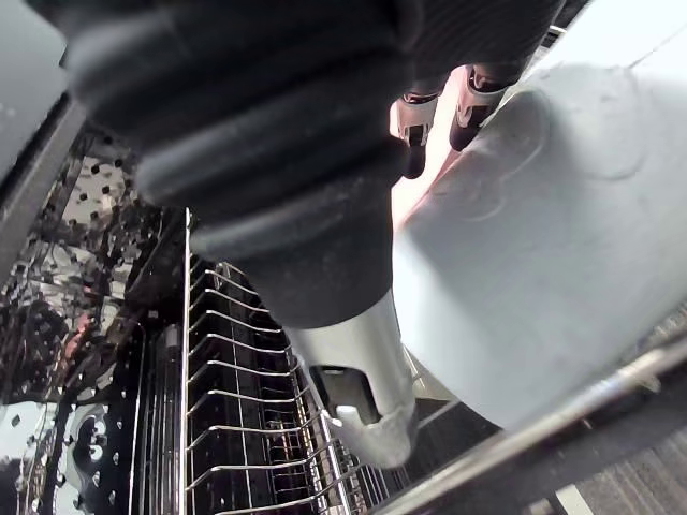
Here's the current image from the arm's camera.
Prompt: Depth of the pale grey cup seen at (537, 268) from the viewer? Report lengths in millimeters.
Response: approx. 104 mm

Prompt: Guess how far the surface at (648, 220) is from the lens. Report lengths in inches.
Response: approx. 3.6 in

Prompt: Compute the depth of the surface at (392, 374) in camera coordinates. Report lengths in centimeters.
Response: approx. 8.2 cm

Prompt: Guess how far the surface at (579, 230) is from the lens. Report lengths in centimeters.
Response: approx. 9.8 cm

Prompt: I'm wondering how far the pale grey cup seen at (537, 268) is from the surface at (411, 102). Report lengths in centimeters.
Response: approx. 9.5 cm

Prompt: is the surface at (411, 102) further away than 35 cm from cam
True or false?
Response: false

